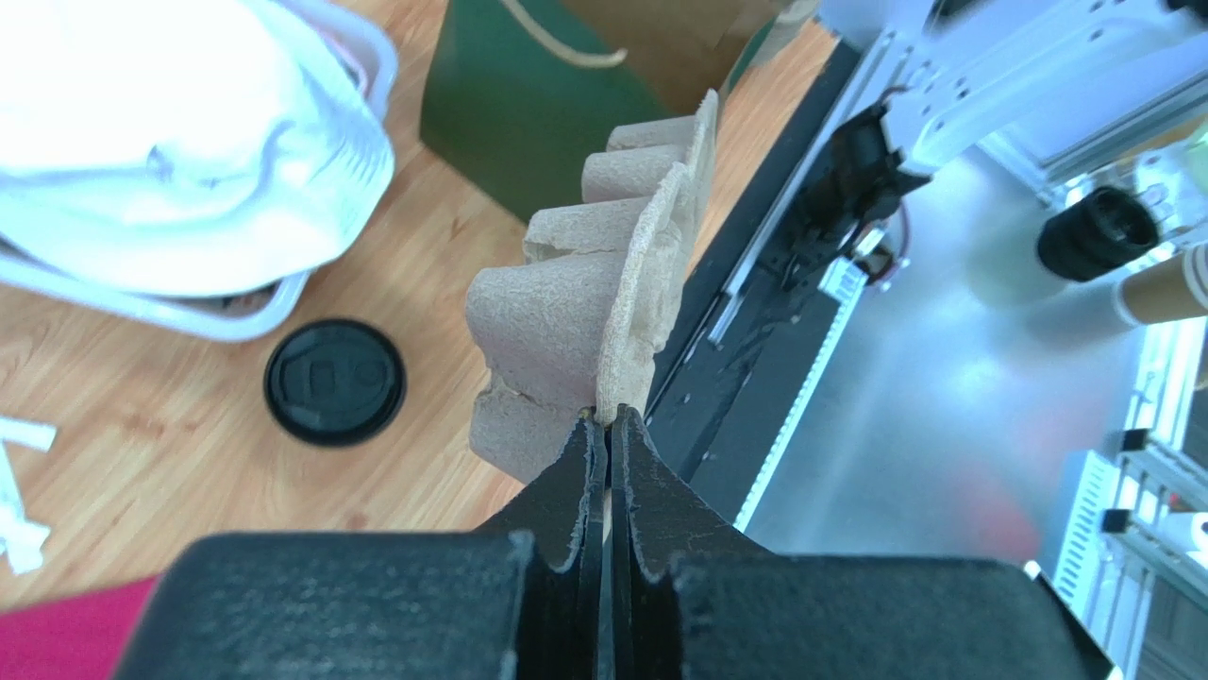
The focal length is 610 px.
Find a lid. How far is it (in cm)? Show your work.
Location: (333, 374)
Opposite edges: (335, 319), (335, 446)
Span in the image = 446 - 319 = 127 px
True span ≈ 8.3 cm
Distance = focal length × true span / span in the image = 610 × 8.3 / 127 = 39.9 cm
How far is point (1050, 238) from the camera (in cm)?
74.2
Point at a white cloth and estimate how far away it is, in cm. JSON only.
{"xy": [199, 154], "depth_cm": 32.8}
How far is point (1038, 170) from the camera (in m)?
0.799
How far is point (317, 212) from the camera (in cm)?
39.5
